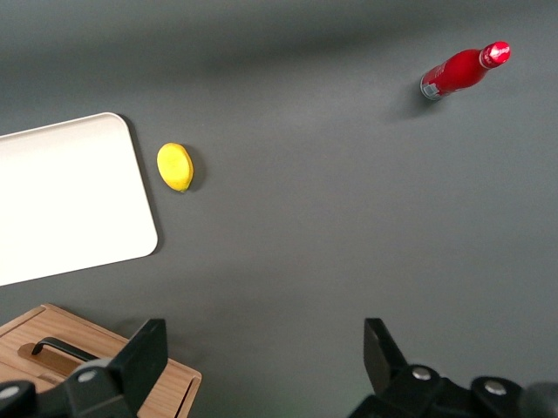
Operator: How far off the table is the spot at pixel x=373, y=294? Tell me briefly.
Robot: The spot at pixel x=373, y=294 is 0mm above the table.
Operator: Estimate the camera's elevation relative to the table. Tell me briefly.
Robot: The camera is 618mm above the table.
